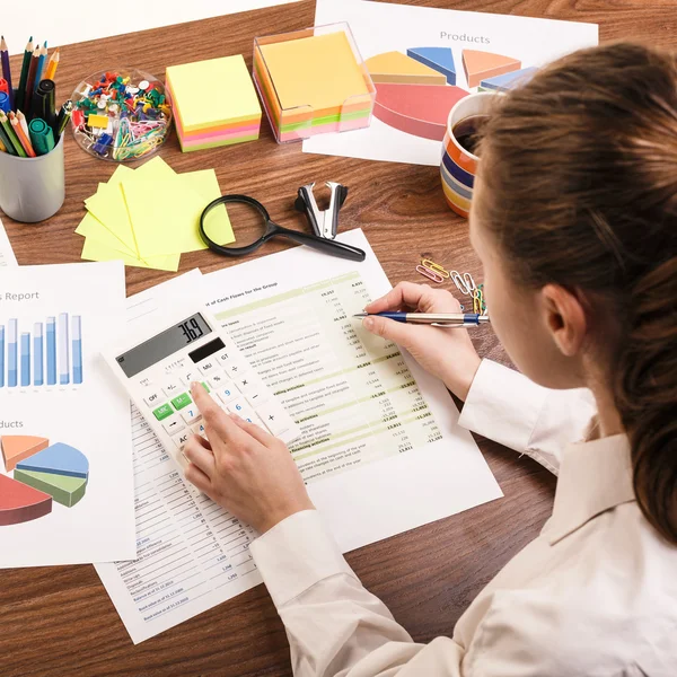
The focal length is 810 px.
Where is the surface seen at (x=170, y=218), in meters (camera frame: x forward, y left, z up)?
(0.98, 0.20, 0.14)

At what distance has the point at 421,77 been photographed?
3.70 feet

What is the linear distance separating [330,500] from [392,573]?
3.8 inches

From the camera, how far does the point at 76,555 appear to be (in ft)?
2.58

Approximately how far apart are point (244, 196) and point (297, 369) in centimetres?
24

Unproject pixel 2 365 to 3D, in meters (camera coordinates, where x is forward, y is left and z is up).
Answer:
(0.87, 0.36, -0.03)

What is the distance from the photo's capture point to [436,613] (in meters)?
0.81

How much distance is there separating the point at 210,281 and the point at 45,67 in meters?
0.29

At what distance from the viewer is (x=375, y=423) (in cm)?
90

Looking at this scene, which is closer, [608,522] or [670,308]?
[670,308]

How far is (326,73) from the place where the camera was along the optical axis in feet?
3.45

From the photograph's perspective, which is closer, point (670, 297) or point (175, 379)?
point (670, 297)

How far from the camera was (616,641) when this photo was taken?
60 centimetres

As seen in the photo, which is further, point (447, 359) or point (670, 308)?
point (447, 359)

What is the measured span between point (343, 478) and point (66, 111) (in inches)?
19.0

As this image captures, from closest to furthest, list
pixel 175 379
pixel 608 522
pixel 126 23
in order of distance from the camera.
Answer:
pixel 608 522 → pixel 175 379 → pixel 126 23

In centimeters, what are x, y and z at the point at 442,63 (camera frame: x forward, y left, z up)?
(115, -15, 39)

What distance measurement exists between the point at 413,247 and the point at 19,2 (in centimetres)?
95

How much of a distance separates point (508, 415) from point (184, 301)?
389 mm

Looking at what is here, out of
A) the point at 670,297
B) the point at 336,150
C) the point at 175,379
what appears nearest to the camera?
the point at 670,297

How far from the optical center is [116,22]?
56.3 inches

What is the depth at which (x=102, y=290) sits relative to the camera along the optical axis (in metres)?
0.92

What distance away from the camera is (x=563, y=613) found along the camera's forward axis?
608 millimetres
